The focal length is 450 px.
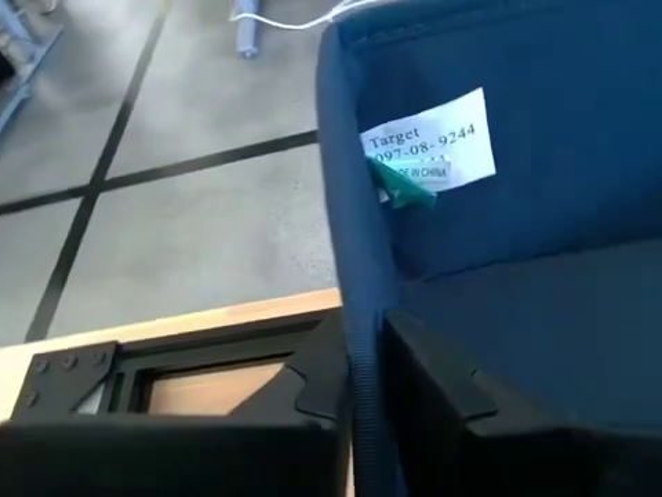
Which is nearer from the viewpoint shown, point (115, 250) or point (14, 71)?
point (115, 250)

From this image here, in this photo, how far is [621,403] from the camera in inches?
7.72

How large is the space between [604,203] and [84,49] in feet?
10.19

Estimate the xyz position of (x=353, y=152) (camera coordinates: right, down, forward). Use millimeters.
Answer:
(7, -30, 142)

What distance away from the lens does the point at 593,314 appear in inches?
8.65

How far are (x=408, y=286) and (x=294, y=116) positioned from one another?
60.16 inches

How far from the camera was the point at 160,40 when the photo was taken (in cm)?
239.2

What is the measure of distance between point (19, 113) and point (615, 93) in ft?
9.28

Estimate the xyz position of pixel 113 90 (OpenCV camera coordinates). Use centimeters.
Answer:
(-109.1, -79.2, 219.2)

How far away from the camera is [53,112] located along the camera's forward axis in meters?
2.21

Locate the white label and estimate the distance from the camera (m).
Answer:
(429, 145), 0.198 m

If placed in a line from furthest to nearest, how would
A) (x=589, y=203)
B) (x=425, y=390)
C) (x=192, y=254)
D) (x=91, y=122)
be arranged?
(x=91, y=122), (x=192, y=254), (x=589, y=203), (x=425, y=390)

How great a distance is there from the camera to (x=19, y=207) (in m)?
1.78

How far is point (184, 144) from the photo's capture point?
1.74 m

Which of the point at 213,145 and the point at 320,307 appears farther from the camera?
the point at 213,145

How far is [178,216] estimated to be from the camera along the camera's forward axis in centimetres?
150.3

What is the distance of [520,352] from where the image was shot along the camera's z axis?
0.706 feet

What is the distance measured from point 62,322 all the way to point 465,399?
1.55m
